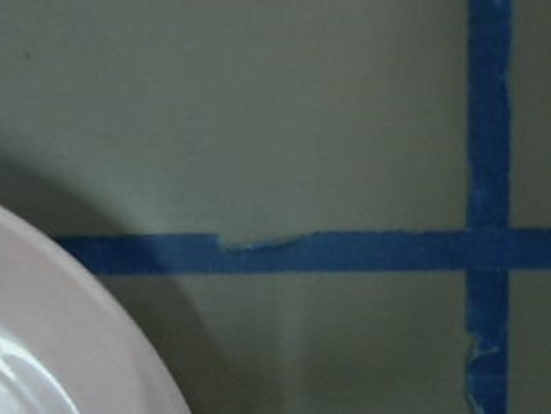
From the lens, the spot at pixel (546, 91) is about 18 cm away.
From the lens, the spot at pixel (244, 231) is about 18 cm away.
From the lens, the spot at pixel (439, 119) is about 18 cm away.
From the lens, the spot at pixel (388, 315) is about 19 cm away.
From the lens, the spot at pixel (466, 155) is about 18 cm away.
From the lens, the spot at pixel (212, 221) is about 18 cm away.
